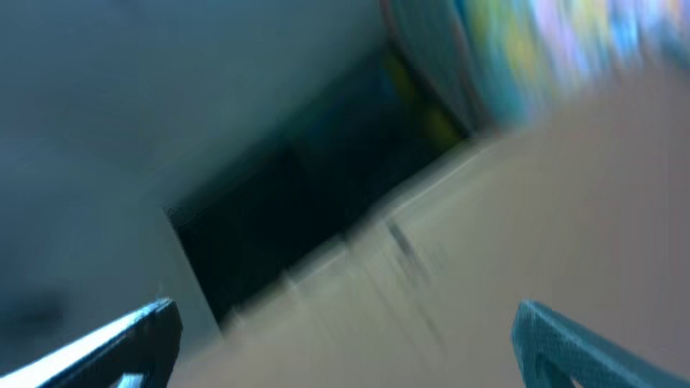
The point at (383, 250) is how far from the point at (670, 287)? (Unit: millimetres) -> About 479 millimetres
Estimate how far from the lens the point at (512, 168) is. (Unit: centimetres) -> About 72.5 centimetres
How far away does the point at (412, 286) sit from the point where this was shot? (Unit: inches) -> About 27.5 inches
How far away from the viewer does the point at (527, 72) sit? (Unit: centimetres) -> About 84.6 centimetres
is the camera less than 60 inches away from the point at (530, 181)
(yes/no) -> Yes
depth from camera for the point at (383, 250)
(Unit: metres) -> About 0.745 metres
